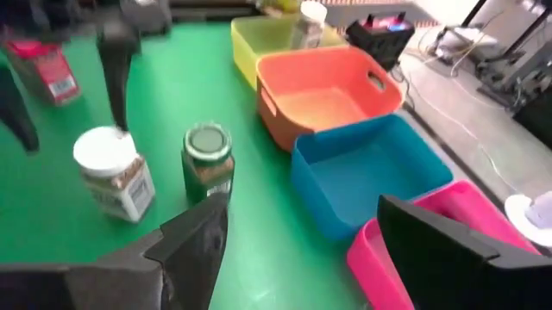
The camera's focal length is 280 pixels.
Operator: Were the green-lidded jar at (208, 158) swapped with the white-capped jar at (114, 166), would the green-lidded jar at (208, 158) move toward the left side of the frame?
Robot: yes
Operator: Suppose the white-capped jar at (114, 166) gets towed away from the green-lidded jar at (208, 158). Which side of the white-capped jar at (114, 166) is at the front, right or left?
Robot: left
